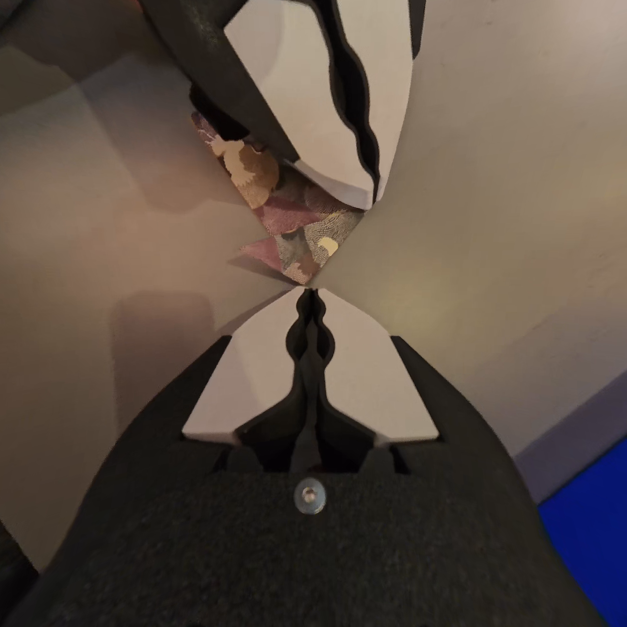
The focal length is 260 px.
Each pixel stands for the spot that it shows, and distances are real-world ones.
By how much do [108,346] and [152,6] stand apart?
0.452 feet

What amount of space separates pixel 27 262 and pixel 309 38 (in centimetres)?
16.8

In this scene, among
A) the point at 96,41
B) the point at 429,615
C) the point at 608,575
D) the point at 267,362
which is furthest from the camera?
the point at 96,41

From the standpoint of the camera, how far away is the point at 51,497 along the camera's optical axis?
0.136 meters

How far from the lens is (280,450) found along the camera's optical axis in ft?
0.467

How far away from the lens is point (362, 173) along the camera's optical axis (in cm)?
11.9

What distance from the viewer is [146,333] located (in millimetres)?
141

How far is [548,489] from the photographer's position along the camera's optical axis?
153 millimetres

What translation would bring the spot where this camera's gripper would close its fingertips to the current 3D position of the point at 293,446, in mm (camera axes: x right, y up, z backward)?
(-10, -84, -2)

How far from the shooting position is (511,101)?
0.154 metres

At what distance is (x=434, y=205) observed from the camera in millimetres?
151

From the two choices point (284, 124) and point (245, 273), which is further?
point (245, 273)

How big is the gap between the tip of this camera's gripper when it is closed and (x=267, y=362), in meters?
0.067

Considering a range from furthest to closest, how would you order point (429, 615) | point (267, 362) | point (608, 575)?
point (608, 575)
point (267, 362)
point (429, 615)

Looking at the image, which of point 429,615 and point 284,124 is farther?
point 284,124

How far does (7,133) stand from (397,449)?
0.759ft

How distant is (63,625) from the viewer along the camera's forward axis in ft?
0.117

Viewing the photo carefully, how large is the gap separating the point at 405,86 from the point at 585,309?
0.527 feet

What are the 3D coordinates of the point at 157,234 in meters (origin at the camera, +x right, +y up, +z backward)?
(-0.084, 0.043, -0.142)

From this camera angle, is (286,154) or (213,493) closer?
(213,493)

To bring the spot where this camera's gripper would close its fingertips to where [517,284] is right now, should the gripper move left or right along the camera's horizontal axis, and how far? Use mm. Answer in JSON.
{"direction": "right", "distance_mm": 120}

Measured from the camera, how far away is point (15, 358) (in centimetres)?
13.6

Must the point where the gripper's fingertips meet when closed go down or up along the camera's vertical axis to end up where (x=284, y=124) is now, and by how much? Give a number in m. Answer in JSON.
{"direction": "up", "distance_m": 0.056}

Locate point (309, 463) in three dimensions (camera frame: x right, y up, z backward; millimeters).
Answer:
(-2, -83, -145)

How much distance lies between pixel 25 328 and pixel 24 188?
73mm

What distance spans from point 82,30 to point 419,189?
0.201 meters

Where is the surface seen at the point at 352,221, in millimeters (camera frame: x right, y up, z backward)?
(22, 52, -148)
